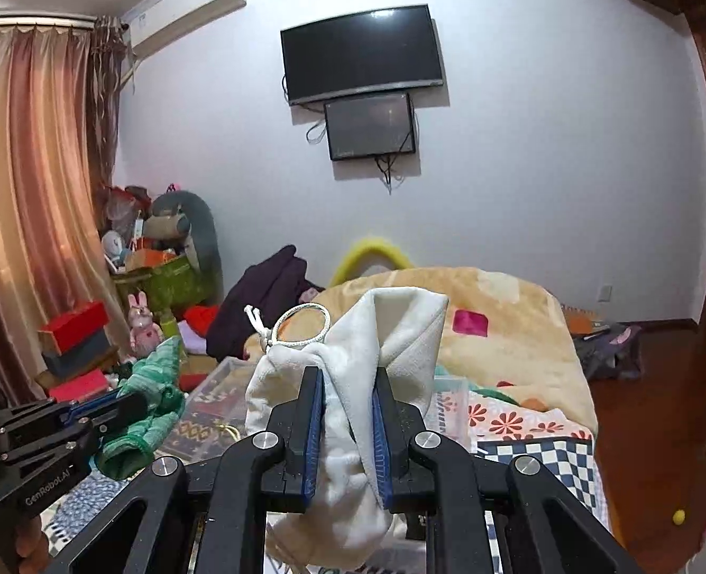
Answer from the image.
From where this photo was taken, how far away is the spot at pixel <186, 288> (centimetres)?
159.1 cm or so.
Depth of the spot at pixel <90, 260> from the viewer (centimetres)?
Roughly 139.3 cm.
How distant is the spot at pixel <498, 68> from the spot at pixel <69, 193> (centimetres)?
Around 232.1 cm.
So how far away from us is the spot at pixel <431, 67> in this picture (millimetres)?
About 1183 mm.
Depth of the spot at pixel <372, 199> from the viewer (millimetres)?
Close to 1534 mm.
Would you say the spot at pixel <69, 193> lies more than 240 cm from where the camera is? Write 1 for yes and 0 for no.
0
